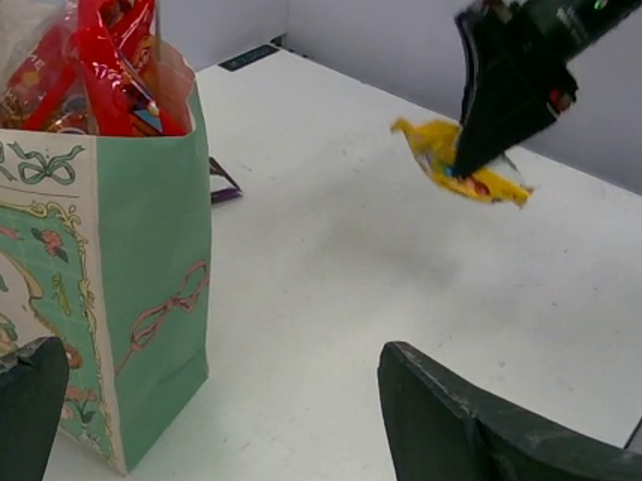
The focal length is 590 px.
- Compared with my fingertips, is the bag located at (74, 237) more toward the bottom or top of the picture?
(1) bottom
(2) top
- 2
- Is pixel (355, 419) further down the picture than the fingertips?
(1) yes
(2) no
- 1
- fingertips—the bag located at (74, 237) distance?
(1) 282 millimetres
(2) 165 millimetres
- 2
